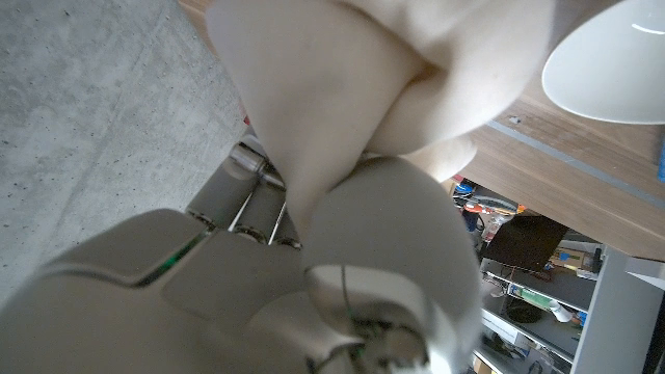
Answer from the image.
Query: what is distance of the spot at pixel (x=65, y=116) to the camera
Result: ~35.7 cm.
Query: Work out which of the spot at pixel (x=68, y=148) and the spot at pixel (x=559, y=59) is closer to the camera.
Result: The spot at pixel (x=559, y=59).
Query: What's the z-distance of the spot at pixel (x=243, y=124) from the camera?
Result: ~100.3 cm.
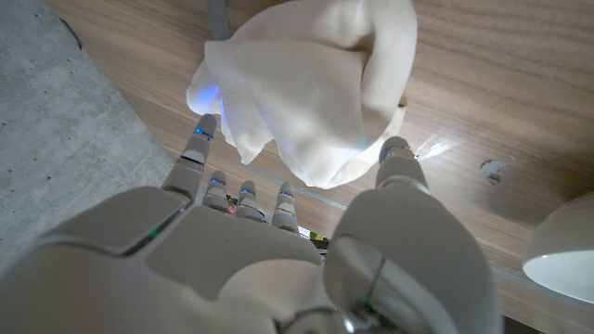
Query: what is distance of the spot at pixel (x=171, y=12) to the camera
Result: ~18.2 cm.
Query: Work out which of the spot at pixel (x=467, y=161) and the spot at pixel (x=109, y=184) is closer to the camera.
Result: The spot at pixel (x=467, y=161).
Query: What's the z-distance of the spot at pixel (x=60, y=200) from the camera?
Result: ~31.9 cm.
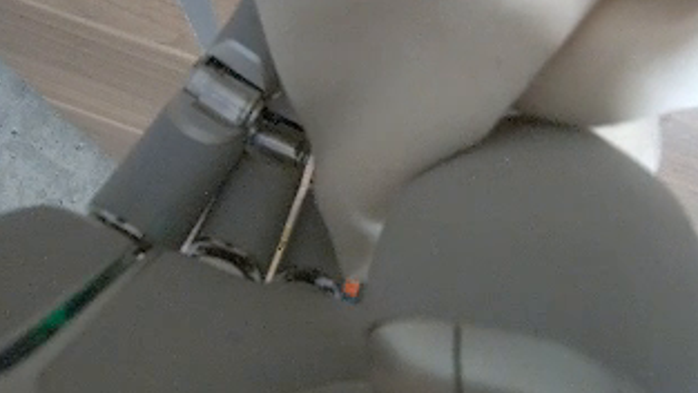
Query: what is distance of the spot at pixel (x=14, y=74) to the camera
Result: ~44.8 cm.
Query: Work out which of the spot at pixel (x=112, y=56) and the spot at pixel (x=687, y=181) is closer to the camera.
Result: The spot at pixel (x=687, y=181).
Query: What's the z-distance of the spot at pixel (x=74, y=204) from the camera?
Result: ~58.5 cm.
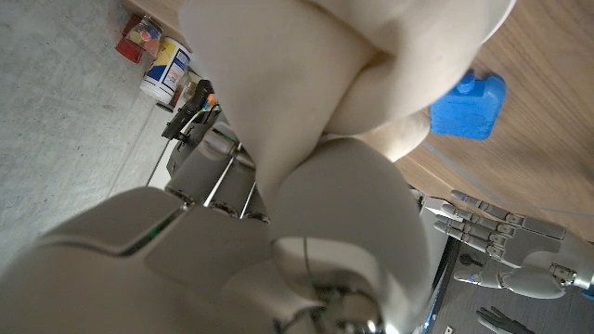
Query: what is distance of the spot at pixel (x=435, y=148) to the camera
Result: ~49.1 cm.
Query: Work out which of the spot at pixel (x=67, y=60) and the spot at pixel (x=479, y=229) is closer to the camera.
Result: The spot at pixel (x=479, y=229).
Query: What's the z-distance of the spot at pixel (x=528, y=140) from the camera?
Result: ~33.7 cm.
